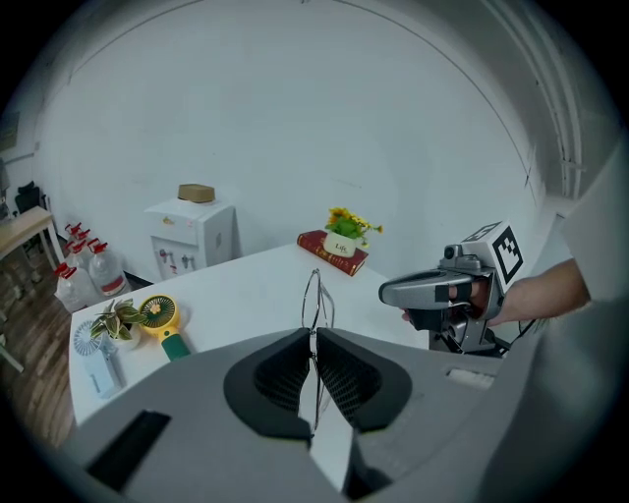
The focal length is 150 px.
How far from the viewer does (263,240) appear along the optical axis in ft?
2.623

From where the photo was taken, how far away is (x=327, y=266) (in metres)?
0.563

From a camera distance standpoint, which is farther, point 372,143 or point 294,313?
point 372,143

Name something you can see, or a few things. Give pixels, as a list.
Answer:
- glasses (314, 296)

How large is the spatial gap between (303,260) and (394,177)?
649mm

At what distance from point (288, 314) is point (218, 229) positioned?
49.6 cm

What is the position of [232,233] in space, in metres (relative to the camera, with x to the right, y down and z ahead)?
(-0.454, -0.107, 0.759)

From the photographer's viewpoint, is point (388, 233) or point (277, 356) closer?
point (277, 356)

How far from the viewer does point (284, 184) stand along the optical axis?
2.204ft

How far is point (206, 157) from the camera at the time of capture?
56.1 cm

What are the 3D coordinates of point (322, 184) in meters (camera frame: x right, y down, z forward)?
(0.041, -0.335, 0.686)

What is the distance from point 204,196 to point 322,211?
550 mm

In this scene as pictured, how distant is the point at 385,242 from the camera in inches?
34.20

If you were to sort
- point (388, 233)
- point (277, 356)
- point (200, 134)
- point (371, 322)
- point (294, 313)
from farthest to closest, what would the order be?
point (388, 233), point (200, 134), point (371, 322), point (294, 313), point (277, 356)

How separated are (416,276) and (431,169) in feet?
2.953

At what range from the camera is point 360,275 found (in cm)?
57.1

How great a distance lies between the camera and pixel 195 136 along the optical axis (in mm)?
497

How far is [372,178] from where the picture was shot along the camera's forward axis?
684 mm
